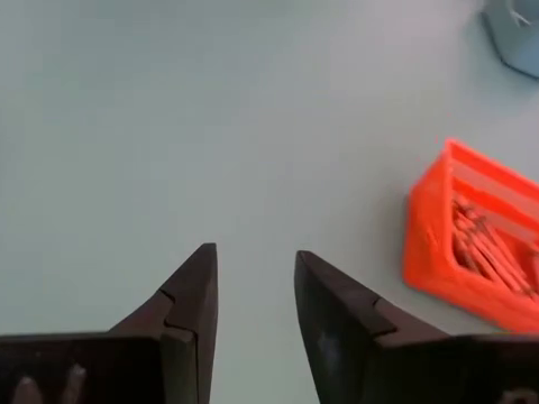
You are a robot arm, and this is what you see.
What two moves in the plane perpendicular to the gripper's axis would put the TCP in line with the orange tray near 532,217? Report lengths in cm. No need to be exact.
right 24, then down 6
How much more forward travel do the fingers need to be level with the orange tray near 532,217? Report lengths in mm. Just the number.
182
